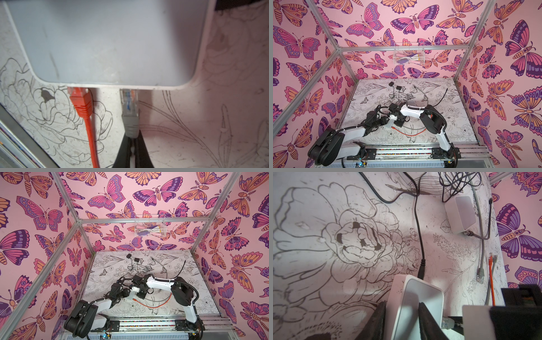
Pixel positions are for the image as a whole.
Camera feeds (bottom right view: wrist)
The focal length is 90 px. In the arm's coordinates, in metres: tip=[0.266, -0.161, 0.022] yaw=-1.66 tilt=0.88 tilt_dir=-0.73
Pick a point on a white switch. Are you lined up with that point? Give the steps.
White switch: pixel (418, 291)
Spot straight below the gripper: (401, 308)
Offset right in the image ≈ 0.015 m
Offset up in the image ≈ 0.015 m
Image right, in the arm's axes = (cos(yaw), sin(yaw)) = (cos(-1.66), sin(-1.66)) = (-0.089, -0.996)
Image up, in the arm's axes = (-sin(yaw), cos(yaw)) = (0.996, -0.089)
Move = offset right × image right + offset up × image up = 0.015 × (-0.089, -0.996) + 0.015 × (0.996, -0.089) = (0.014, -0.016) m
Goal = tip + move = (0.266, -0.161) + (0.014, -0.016) = (0.280, -0.177) m
Distance to move = √(0.014² + (-0.016)²) = 0.021 m
Lined up (within 0.02 m)? 0.021 ≥ 0.02, so no
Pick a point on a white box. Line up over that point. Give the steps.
White box: pixel (460, 215)
Spot straight below the gripper: (401, 308)
Offset right in the image ≈ 0.139 m
Offset up in the image ≈ 0.139 m
Image right, in the arm's axes = (cos(yaw), sin(yaw)) = (cos(-1.66), sin(-1.66)) = (-0.089, -0.996)
Image up, in the arm's axes = (-sin(yaw), cos(yaw)) = (0.996, -0.089)
Move = offset right × image right + offset up × image up = 0.139 × (-0.089, -0.996) + 0.139 × (0.996, -0.089) = (0.126, -0.151) m
Goal = tip + move = (0.266, -0.161) + (0.126, -0.151) = (0.392, -0.312) m
Distance to move = √(0.126² + (-0.151)²) = 0.197 m
Already lined up (within 0.02 m)? 0.197 ≥ 0.02, so no
